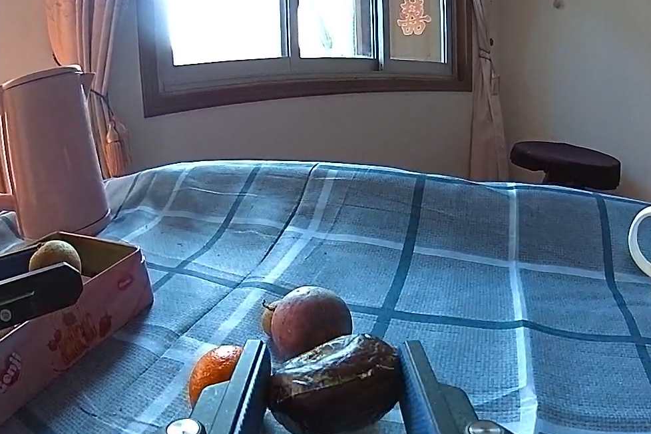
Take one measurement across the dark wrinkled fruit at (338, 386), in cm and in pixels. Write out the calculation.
Actual span: about 3.6 cm
Edges: (270, 409), (399, 366)
Span in pixels = sqrt((399 - 270)^2 + (409 - 366)^2) = 136 px
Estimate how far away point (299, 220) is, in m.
0.44
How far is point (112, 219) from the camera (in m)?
0.52
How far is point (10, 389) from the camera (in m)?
0.19
